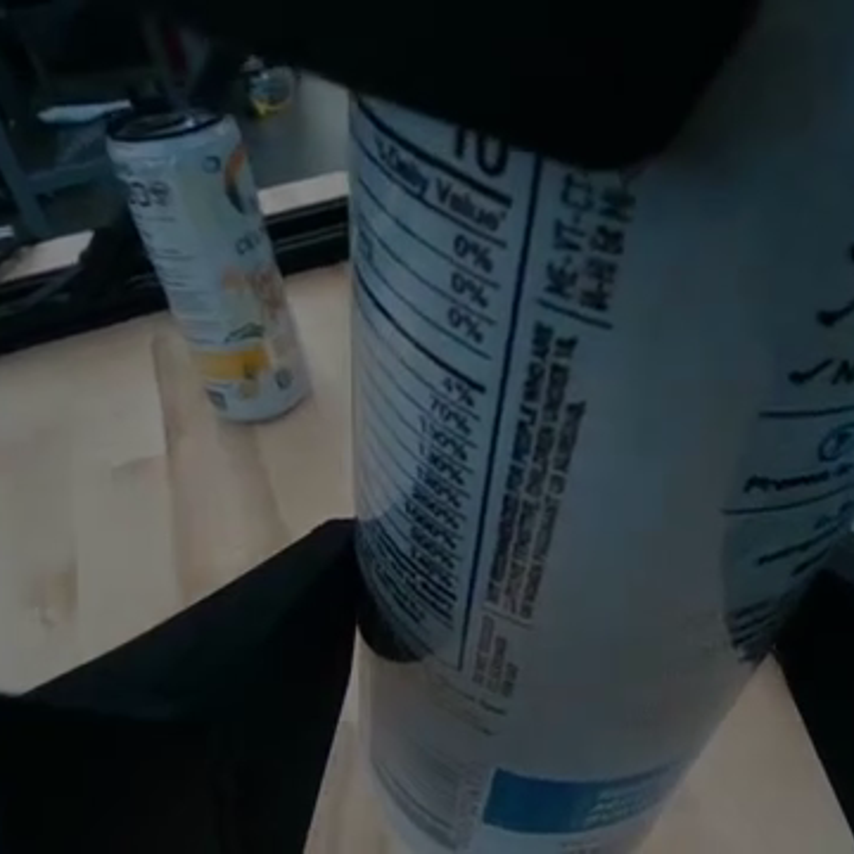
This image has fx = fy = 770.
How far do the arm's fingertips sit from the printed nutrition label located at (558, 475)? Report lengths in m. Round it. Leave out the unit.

0.05

